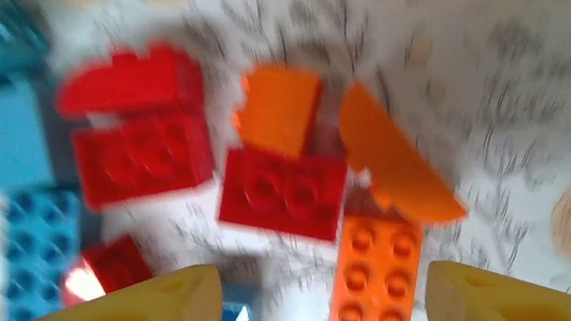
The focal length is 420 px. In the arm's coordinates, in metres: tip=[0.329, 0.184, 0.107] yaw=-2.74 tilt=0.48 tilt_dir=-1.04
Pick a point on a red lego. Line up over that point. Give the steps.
Red lego: pixel (274, 192)
Going straight down, the gripper lands at: (334, 221)
Offset right in the image ≈ -0.024 m
Offset up in the image ≈ 0.011 m
Image right, in the arm's axes = (cos(yaw), sin(yaw)) = (cos(-2.74), sin(-2.74)) = (-0.920, -0.391)
Image up, in the arm's axes = (-sin(yaw), cos(yaw)) = (0.391, -0.920)
Move = offset right * image right + offset up * image up = -0.024 * (-0.920, -0.391) + 0.011 * (0.391, -0.920) = (0.026, -0.001) m
Target = tip + move = (0.329, 0.184) + (0.026, -0.001) = (0.355, 0.183) m
Distance to move = sqrt(0.026^2 + (-0.001)^2) = 0.026 m
Already lined up (within 0.02 m)? 0.026 >= 0.02, so no
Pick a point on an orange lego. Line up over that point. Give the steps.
Orange lego: pixel (406, 183)
Going straight down, the gripper lands at: (334, 221)
Offset right in the image ≈ 0.027 m
Offset up in the image ≈ 0.015 m
Image right, in the arm's axes = (cos(yaw), sin(yaw)) = (cos(-2.74), sin(-2.74)) = (-0.920, -0.391)
Image up, in the arm's axes = (-sin(yaw), cos(yaw)) = (0.391, -0.920)
Move = offset right * image right + offset up * image up = 0.027 * (-0.920, -0.391) + 0.015 * (0.391, -0.920) = (-0.019, -0.024) m
Target = tip + move = (0.329, 0.184) + (-0.019, -0.024) = (0.310, 0.160) m
Distance to move = sqrt((-0.019)^2 + (-0.024)^2) = 0.031 m
Already lined up (within 0.02 m)? 0.031 >= 0.02, so no
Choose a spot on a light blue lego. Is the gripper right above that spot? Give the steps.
Light blue lego: pixel (43, 251)
Going straight down, the gripper lands at: (334, 221)
Offset right in the image ≈ -0.119 m
Offset up in the image ≈ -0.012 m
Image right, in the arm's axes = (cos(yaw), sin(yaw)) = (cos(-2.74), sin(-2.74)) = (-0.920, -0.391)
Image up, in the arm's axes = (-sin(yaw), cos(yaw)) = (0.391, -0.920)
Move = offset right * image right + offset up * image up = -0.119 * (-0.920, -0.391) + (-0.012) * (0.391, -0.920) = (0.105, 0.058) m
Target = tip + move = (0.329, 0.184) + (0.105, 0.058) = (0.434, 0.242) m
Distance to move = sqrt(0.105^2 + 0.058^2) = 0.120 m
Lined up (within 0.02 m)? 0.120 >= 0.02, so no
